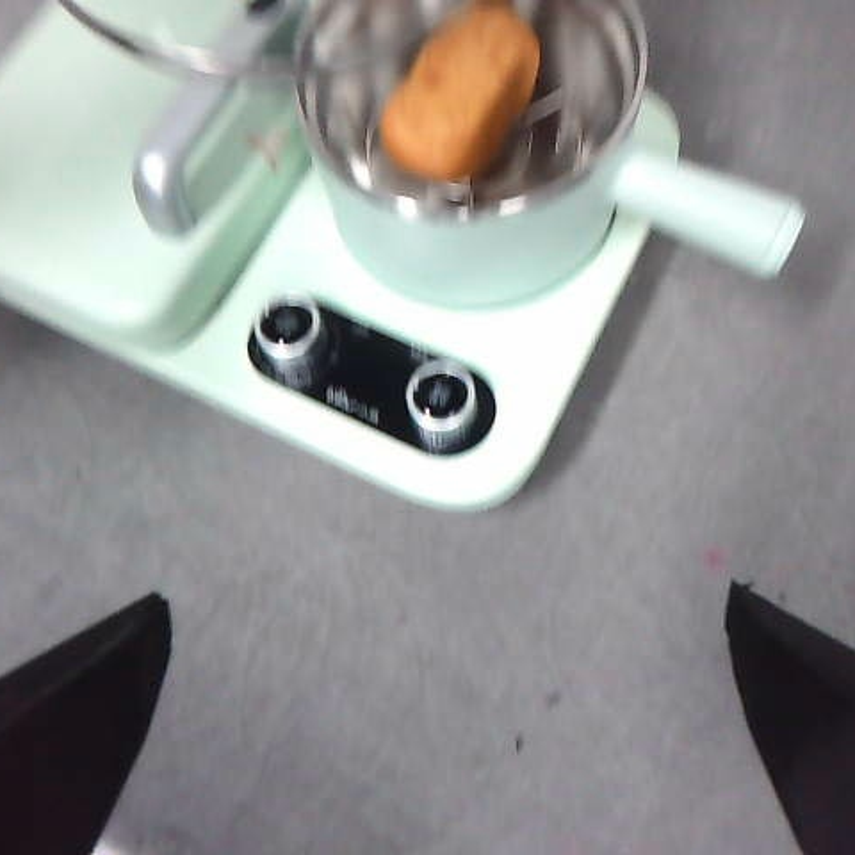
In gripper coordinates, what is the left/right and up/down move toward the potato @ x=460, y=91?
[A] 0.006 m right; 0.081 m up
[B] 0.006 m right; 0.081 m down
A
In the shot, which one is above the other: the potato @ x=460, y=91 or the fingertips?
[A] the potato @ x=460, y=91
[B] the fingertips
A
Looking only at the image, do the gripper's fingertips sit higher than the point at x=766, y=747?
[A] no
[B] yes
B
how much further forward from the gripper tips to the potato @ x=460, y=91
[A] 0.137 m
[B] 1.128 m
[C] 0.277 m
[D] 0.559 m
C
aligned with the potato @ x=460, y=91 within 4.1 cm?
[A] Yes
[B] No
B
